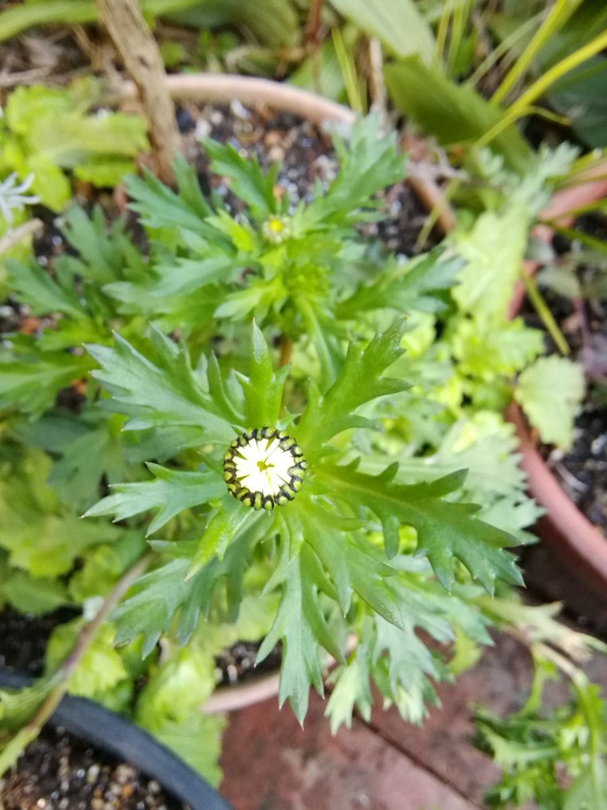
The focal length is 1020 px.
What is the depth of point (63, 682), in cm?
28.1
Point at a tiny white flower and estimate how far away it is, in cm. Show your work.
Location: (264, 468)
Opposite edges: (223, 474), (305, 462)
Span in pixels = √((305 - 223)² + (474 - 462)²) = 83 px
True span ≈ 1.7 cm
Distance from the camera = focal length · true span / span in pixels = 1020 · 1.7 / 83 = 20.9 cm
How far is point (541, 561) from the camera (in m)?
0.367
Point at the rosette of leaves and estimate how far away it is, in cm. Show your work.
Location: (300, 534)
Opposite edges: (90, 352), (488, 640)
Span in pixels = √((488 - 90)² + (640 - 352)²) = 491 px
True span ≈ 10.8 cm
Distance from the camera = focal length · true span / span in pixels = 1020 · 10.8 / 491 = 22.4 cm
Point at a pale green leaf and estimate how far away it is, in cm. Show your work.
Location: (552, 397)
Opposite edges: (550, 356), (554, 443)
Span in pixels = √((554 - 550)² + (443 - 356)²) = 87 px
True span ≈ 3.0 cm
Distance from the camera = focal length · true span / span in pixels = 1020 · 3.0 / 87 = 35.2 cm
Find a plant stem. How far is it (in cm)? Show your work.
Location: (82, 647)
Opposite edges: (25, 742), (149, 551)
Span in pixels = √((149 - 25)² + (742 - 551)²) = 228 px
True span ≈ 6.4 cm
Distance from the camera = focal length · true span / span in pixels = 1020 · 6.4 / 228 = 28.6 cm
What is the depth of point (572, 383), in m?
0.351
